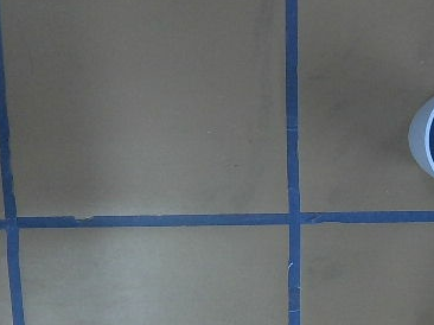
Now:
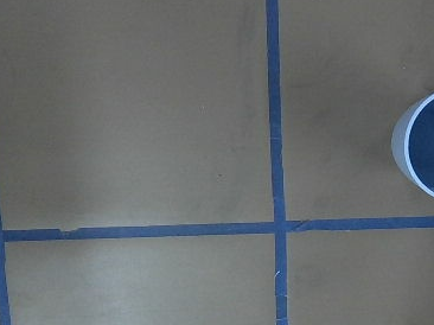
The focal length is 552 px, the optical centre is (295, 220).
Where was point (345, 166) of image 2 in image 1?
[361, 159]
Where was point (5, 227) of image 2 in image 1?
[19, 213]
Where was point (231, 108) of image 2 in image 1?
[248, 98]
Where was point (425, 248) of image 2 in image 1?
out of view
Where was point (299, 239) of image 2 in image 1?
[313, 230]
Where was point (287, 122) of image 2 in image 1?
[304, 114]
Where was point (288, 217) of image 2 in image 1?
[303, 209]
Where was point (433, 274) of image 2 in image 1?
out of view
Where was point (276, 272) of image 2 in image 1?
[290, 263]
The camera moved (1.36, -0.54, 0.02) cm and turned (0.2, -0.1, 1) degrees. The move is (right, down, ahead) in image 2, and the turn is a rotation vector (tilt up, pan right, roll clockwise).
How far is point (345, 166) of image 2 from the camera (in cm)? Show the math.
Same point in image 1: (361, 159)
Lens distortion: small
Without the rotation = (361, 159) rotated by (-0.2, 0.1, -1) degrees = (361, 160)
Shift in x = 361 - 345 = 16 px
Pixels from centre = 361 - 295 = 66 px
Depth = (focal length * move right - pixels from centre * move ahead) / shift = (552 * 1.36 - 66 * 0.02) / 16 = (750.72 - 1.32) / 16 = 749.4 / 16 = 46.8 cm
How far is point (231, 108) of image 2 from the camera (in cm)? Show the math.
Same point in image 1: (248, 98)
Lens distortion: small
Without the rotation = (248, 98) rotated by (-0.2, 0.1, -1) degrees = (247, 101)
Shift in x = 247 - 231 = 16 px
Pixels from centre = 247 - 295 = -48 px
Depth = (focal length * move right - pixels from centre * move ahead) / shift = (552 * 1.36 - (-48) * 0.02) / 16 = (750.72 - (-0.96)) / 16 = 751.68 / 16 = 47.0 cm
